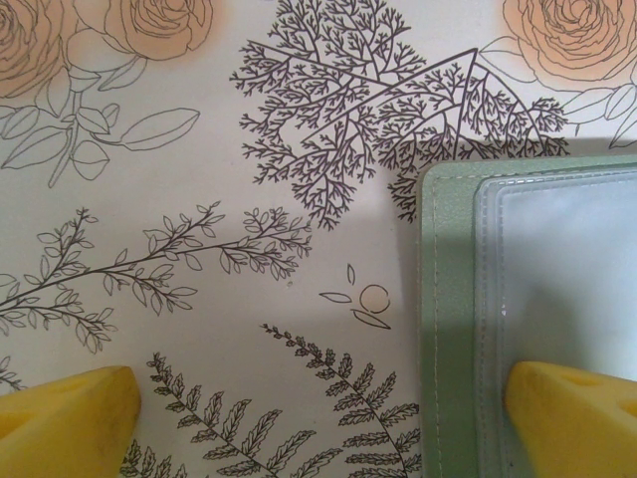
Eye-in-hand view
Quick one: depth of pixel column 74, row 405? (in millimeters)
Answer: around 73 mm
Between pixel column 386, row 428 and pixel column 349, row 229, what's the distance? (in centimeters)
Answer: around 5.0 cm
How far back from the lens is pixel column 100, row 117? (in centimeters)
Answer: around 9.6 cm
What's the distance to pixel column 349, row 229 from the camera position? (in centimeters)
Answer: around 9.6 cm
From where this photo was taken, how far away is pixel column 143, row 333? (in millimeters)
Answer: around 95 mm
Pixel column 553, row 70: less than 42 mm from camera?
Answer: no
